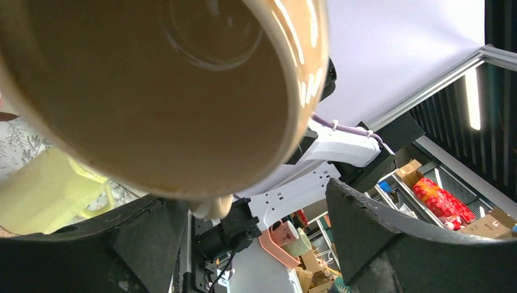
breadth of the mug at (x=284, y=235) (millimeters) = 83
viewer distance to the mug at (x=284, y=235) (millimeters) = 888
